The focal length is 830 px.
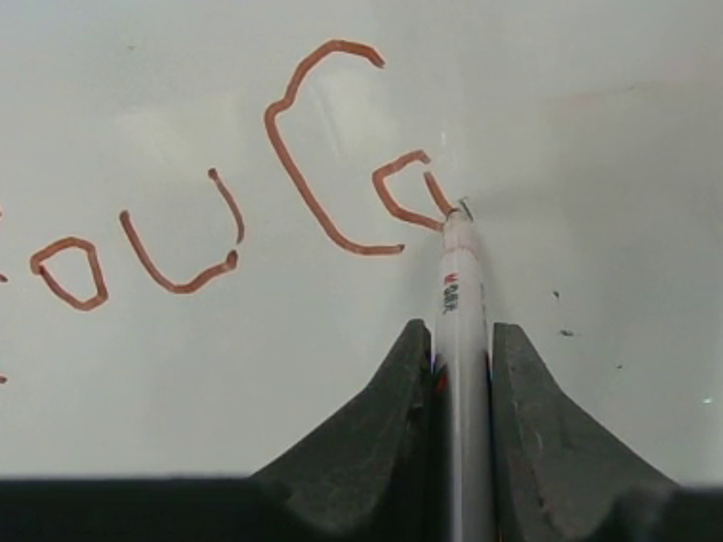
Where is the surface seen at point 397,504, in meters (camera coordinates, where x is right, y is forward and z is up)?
(0.004, 0.077, -0.022)

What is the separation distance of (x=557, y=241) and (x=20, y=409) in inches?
6.50

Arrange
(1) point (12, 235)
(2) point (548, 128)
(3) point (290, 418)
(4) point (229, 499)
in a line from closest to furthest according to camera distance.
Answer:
1. (4) point (229, 499)
2. (2) point (548, 128)
3. (1) point (12, 235)
4. (3) point (290, 418)

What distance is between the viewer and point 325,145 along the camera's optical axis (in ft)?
0.673

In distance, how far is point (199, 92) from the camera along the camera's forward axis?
20.1cm

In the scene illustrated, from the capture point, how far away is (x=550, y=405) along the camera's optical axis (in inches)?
3.99

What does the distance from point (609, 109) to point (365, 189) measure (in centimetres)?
6.4

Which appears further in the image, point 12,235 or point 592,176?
point 12,235

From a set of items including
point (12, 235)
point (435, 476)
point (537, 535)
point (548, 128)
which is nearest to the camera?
point (537, 535)

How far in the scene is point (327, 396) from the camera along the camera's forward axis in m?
0.248

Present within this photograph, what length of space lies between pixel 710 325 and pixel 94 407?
179 mm

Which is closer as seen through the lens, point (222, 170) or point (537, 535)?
point (537, 535)

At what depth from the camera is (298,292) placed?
22.9 centimetres

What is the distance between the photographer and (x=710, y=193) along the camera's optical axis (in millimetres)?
197

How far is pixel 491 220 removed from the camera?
0.209 metres

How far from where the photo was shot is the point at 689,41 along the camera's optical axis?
0.587 ft

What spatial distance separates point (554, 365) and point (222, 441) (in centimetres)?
10.3

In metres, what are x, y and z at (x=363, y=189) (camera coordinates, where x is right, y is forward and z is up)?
(0.001, 0.211, 0.021)

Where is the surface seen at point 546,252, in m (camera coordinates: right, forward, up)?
(0.048, 0.211, 0.005)

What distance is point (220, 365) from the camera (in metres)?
0.244

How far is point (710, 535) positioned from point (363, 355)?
8.17 inches

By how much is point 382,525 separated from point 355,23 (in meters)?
0.143

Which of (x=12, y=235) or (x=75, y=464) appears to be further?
(x=75, y=464)
